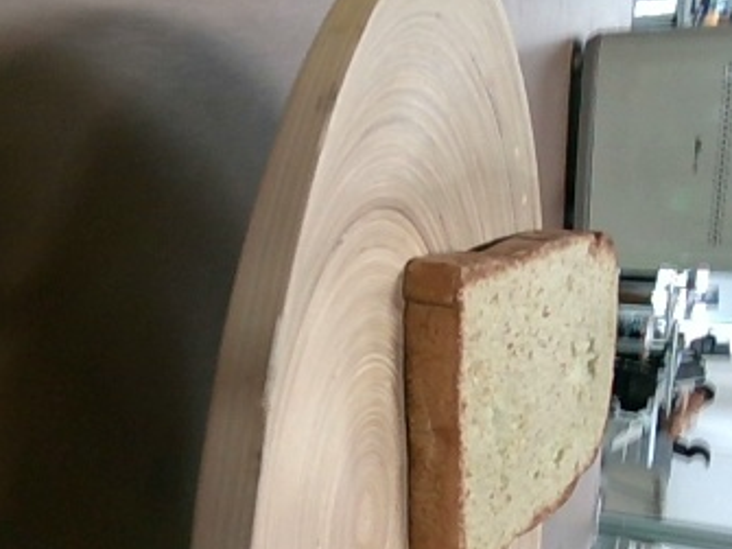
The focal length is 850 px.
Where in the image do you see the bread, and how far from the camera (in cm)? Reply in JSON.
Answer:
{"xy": [514, 407], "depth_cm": 28.9}

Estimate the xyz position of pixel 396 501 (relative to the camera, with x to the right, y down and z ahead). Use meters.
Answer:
(0.009, 0.071, 0.262)

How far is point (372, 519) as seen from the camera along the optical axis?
24.5 centimetres

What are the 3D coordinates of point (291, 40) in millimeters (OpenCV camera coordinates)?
(-25, -76, 286)

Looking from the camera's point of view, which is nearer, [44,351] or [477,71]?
[44,351]

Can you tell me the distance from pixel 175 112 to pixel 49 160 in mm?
52

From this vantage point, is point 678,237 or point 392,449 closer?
point 392,449

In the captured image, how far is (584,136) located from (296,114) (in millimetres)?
807

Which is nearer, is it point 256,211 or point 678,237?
point 256,211

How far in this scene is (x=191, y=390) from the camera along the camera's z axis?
232 millimetres

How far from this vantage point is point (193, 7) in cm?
22.9

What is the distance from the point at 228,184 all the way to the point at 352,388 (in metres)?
0.07

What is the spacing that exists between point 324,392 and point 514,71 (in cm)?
13.0

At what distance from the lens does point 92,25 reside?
0.624 ft

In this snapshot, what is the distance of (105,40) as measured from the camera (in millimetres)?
194

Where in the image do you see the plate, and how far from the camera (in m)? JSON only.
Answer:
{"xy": [341, 469], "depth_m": 0.223}

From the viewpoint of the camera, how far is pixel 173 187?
22.2 centimetres

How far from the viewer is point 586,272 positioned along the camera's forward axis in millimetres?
328

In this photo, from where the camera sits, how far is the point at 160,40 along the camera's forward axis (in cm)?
21.6
